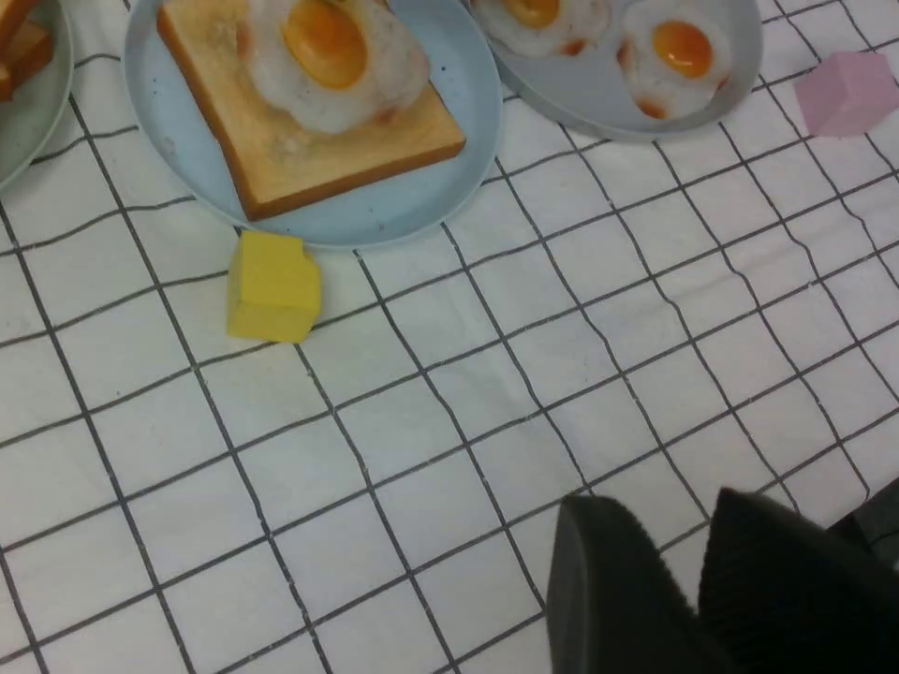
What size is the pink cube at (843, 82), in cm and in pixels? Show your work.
Real span ≈ 5.3 cm
Edges: (833, 54), (862, 133)
Apparent span = √((862 − 833)² + (133 − 54)²) = 84 px
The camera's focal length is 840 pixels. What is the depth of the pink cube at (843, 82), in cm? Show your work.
Distance from the camera = focal length × real span / apparent span = 840 × 5.3 / 84 = 53.0 cm
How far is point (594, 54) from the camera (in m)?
0.491
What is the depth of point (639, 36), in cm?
49.3
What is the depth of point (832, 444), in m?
0.441
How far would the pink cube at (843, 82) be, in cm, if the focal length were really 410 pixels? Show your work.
Distance from the camera = focal length × real span / apparent span = 410 × 5.3 / 84 = 25.9 cm
